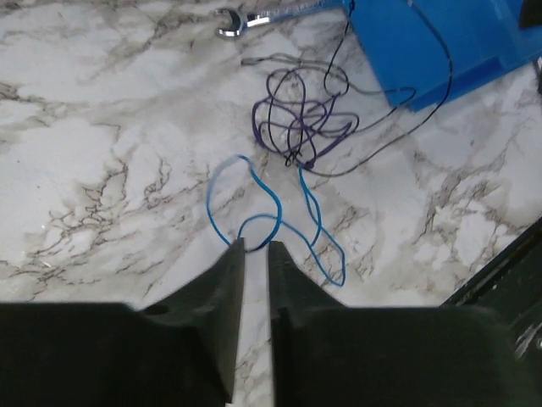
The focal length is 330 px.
Which one is closer up, the spot at column 517, row 228 or the spot at column 15, row 53? spot at column 15, row 53
i need the depth for the spot at column 51, row 208
Use m. Just the number. 0.206
Estimate depth: the spot at column 415, row 362. Use m. Just the number. 0.031
For this image, determine the depth of the spot at column 114, row 151. Use m. Just the number. 0.221
Is the spot at column 152, row 58 in excess of 0.3 m from the lens? no
What's the distance between the spot at column 51, row 208 and the spot at column 152, row 58 in m? Just the number. 0.123
Distance from the spot at column 415, row 362 to the spot at column 461, row 50 in m? Just the number. 0.246
